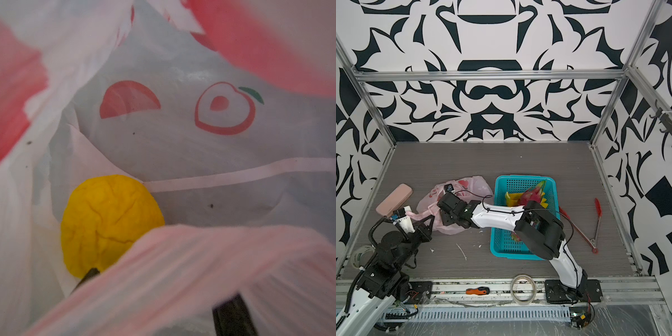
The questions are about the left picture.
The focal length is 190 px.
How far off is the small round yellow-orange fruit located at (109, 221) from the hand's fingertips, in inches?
1.5 inches
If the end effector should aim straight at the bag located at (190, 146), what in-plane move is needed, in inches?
1.2 inches to the right, 1.2 inches up
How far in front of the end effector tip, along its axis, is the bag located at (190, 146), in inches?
3.7 inches
